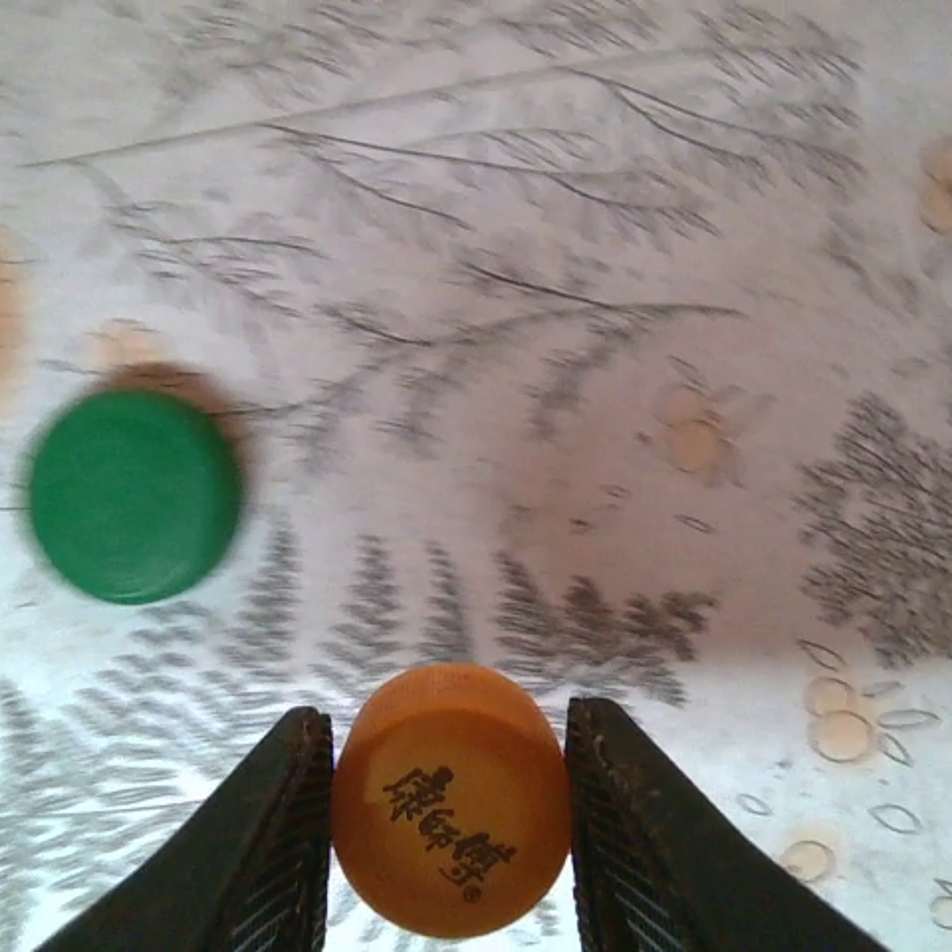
1. Suppose I rotate this shot 90° counterclockwise to make it portrait. Will the orange cap at column 451, row 804 sit higher or lower in the frame than the green cap at column 133, row 494?
A. higher
B. lower
A
2. After rotating the frame by 180°, which direction from the green cap at column 133, row 494, left or right, would you look to find the orange cap at column 451, row 804?
A. right
B. left
B
3. If the green cap at column 133, row 494 and the orange cap at column 451, row 804 were slid sideways until both sat on one line of sight from the camera, which would block the view of the other, the orange cap at column 451, row 804 or the green cap at column 133, row 494?
A. the green cap
B. the orange cap
B
